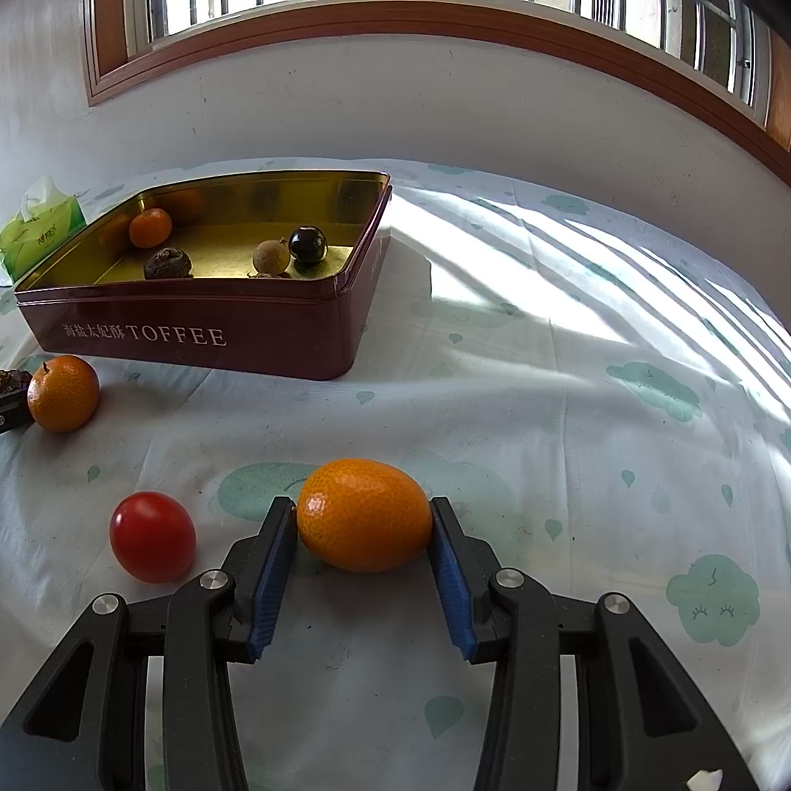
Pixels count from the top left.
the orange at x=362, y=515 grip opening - 1.5 in
